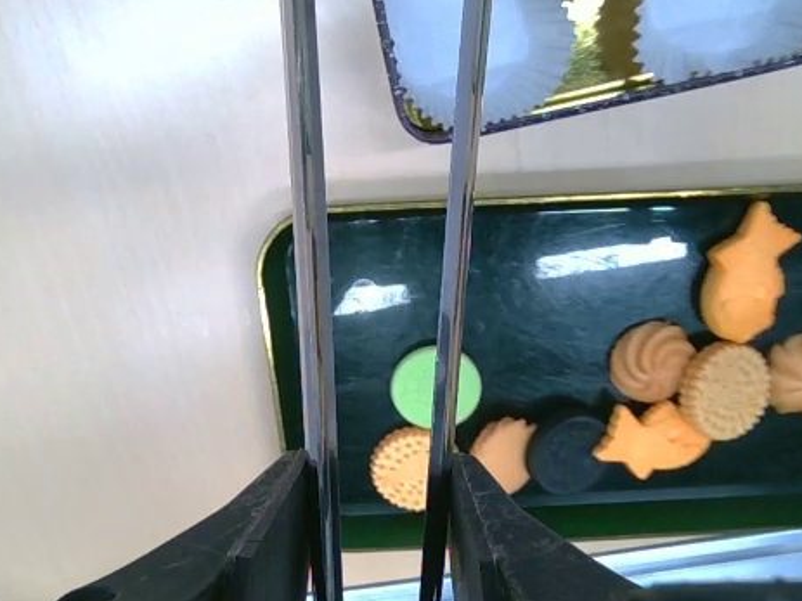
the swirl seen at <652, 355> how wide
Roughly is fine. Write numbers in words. Three centimetres.
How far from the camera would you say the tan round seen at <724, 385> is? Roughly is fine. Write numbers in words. Thirty-two centimetres.
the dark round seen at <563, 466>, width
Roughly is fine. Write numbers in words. Three centimetres.
